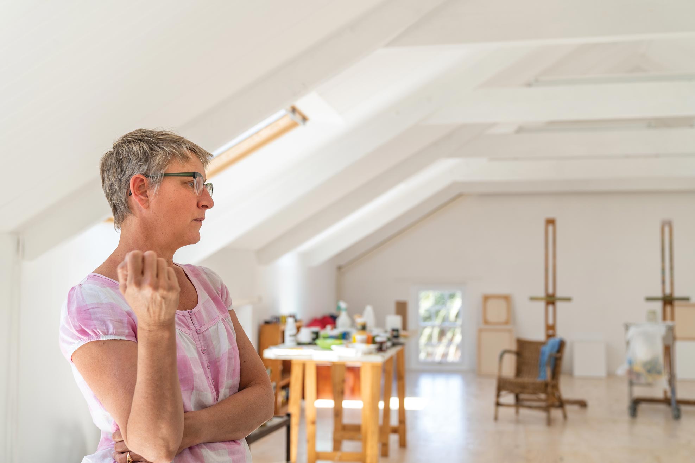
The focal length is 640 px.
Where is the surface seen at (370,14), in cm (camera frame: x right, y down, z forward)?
(12, -112, 333)

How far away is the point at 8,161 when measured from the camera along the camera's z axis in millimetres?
2373

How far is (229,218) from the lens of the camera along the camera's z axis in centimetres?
547

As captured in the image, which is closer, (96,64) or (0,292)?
(96,64)

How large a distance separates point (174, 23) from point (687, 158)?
331 inches

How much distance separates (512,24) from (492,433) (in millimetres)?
4467

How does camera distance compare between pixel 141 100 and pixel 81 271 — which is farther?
pixel 81 271

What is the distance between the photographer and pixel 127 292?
0.93 m

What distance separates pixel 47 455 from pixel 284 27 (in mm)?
2531

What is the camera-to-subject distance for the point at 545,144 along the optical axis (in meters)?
7.08

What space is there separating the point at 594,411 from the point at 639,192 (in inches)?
189

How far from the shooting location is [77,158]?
2.68m

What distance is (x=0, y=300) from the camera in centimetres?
303

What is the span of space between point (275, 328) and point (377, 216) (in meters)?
3.22

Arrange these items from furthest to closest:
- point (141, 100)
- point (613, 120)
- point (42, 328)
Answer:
point (613, 120) > point (42, 328) > point (141, 100)

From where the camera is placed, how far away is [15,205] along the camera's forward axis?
278 cm

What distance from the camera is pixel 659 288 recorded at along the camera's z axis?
1084 cm

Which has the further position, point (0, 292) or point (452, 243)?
point (452, 243)

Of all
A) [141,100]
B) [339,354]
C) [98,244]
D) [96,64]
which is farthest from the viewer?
[339,354]

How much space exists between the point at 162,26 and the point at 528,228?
9967 mm

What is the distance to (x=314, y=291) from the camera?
9852mm

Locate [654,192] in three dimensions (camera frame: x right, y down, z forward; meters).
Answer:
(5.24, -0.67, 11.02)

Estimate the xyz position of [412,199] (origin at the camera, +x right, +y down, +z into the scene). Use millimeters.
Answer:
(988, -491, 9836)
